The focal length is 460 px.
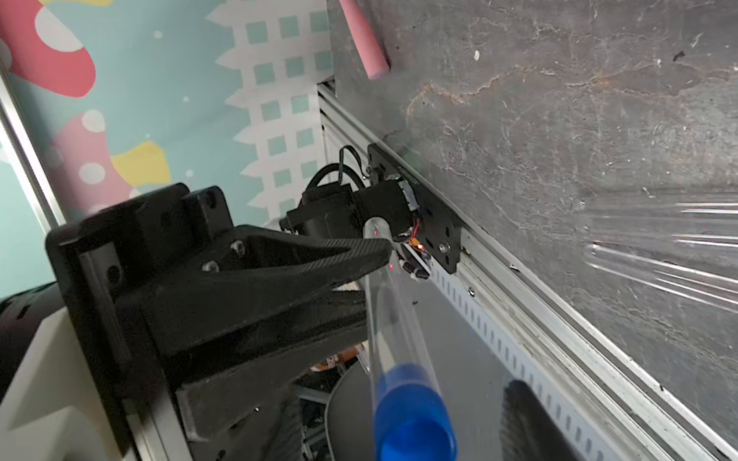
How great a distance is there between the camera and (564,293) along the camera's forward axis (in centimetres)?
36.0

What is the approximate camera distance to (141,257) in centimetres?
17.2

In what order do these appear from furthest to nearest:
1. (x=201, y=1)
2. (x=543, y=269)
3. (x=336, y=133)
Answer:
(x=336, y=133) → (x=201, y=1) → (x=543, y=269)

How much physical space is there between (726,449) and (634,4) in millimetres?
245

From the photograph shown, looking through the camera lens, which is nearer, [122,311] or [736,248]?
[122,311]

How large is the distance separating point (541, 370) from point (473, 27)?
28.2cm

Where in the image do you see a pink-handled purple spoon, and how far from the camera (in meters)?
(352, 0), 0.494 meters

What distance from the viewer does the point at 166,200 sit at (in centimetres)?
18.4

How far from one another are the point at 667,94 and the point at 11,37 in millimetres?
701

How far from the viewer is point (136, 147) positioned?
0.69 metres

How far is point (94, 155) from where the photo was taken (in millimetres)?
675

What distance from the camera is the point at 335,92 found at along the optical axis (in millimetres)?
694

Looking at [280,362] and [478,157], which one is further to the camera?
[478,157]

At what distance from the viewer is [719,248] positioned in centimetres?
23.2

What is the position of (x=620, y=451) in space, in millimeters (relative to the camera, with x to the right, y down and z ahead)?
(189, 152, 358)

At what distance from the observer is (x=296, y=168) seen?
831mm

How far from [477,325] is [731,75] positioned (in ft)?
1.13

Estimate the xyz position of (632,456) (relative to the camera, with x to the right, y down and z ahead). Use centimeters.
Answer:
(19.3, 15.1, 34.8)
